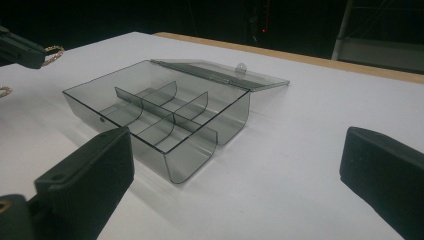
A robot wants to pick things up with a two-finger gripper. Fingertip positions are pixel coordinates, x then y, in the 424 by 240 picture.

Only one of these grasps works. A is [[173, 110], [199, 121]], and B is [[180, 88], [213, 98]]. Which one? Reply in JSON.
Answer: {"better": "A", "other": "too_narrow"}

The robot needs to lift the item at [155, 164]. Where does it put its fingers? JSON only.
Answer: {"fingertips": [[173, 109], [199, 120]]}

